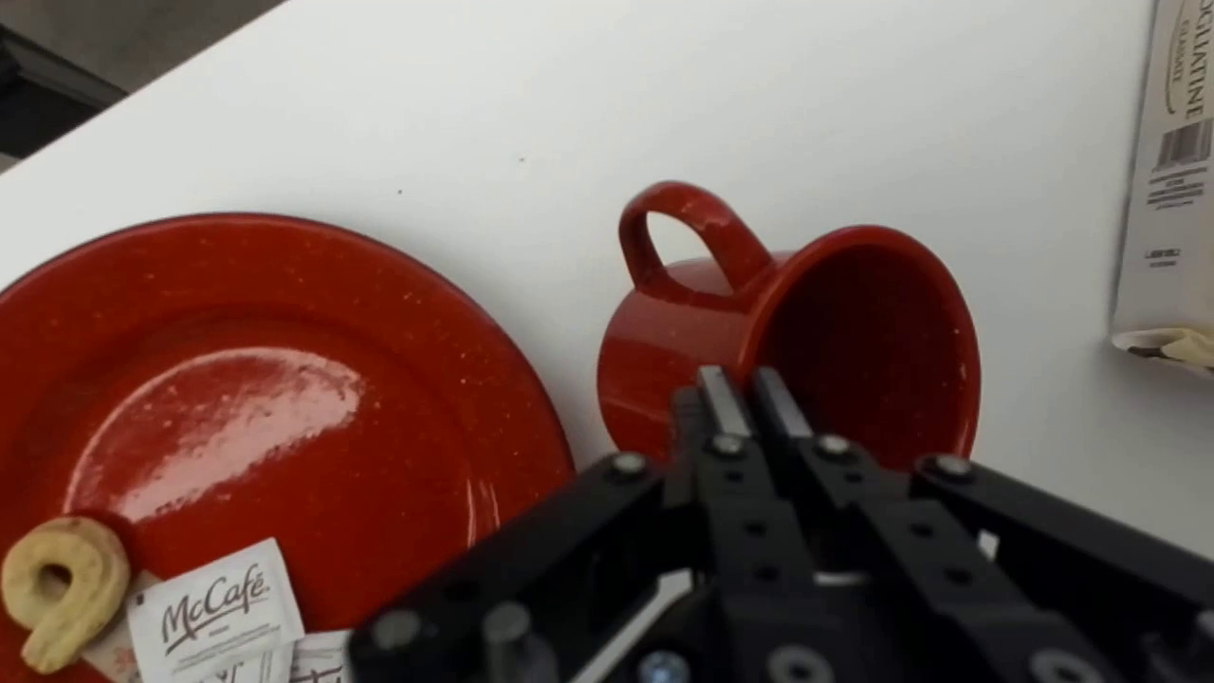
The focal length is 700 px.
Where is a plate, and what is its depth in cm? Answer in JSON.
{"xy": [314, 407], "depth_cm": 28.3}
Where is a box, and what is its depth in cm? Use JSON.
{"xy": [1171, 209], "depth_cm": 29.5}
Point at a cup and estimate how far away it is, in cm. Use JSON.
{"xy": [664, 331], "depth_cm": 20.7}
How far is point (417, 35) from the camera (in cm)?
28.2
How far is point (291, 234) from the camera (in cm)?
25.9
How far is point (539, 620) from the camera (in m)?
0.092
